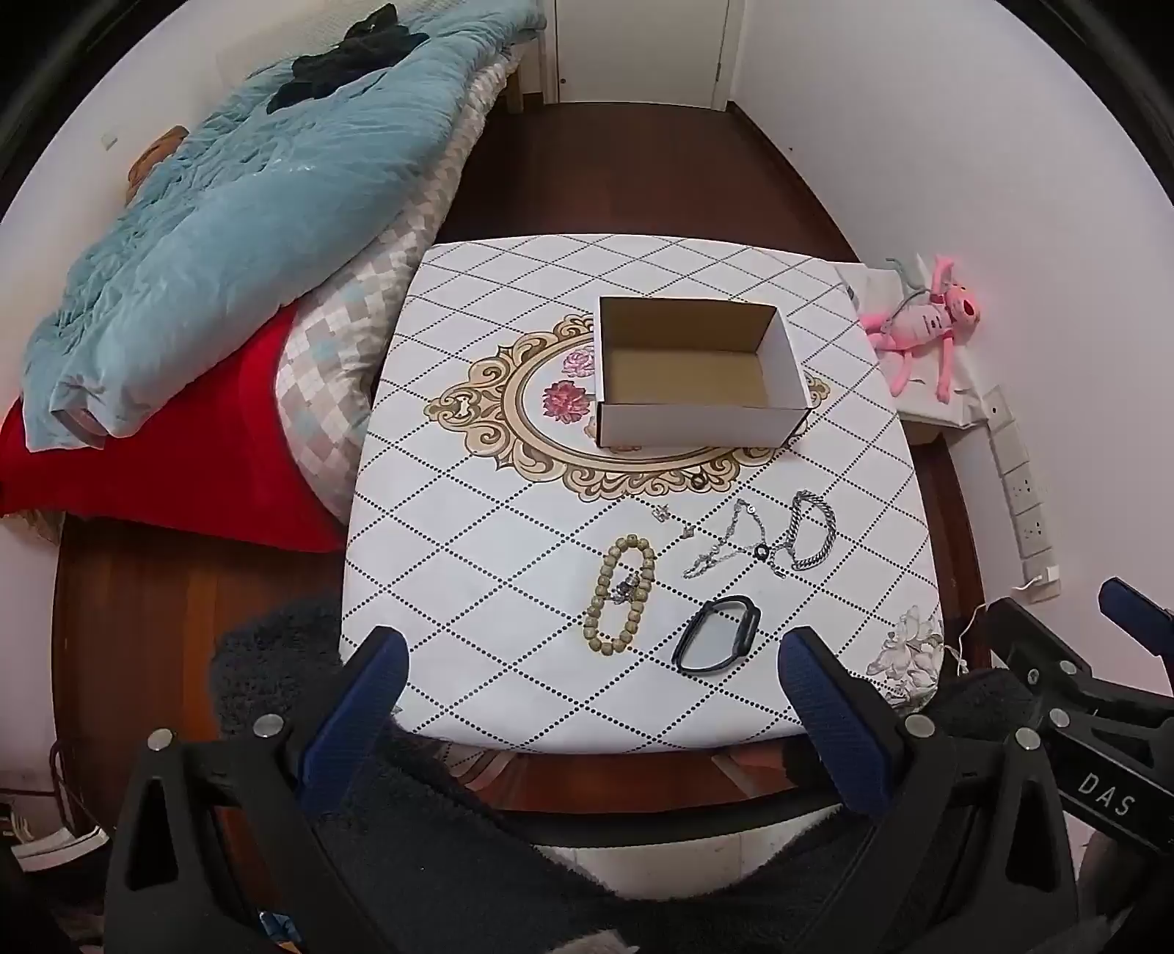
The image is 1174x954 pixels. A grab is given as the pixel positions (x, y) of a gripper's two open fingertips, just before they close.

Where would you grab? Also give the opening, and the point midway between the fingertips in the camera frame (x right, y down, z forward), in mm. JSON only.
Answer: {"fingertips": [[717, 638], [755, 656]], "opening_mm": 37, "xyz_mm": [117, 119, 333]}

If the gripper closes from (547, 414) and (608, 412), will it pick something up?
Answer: No

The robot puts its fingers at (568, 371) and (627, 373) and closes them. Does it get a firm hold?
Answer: Yes

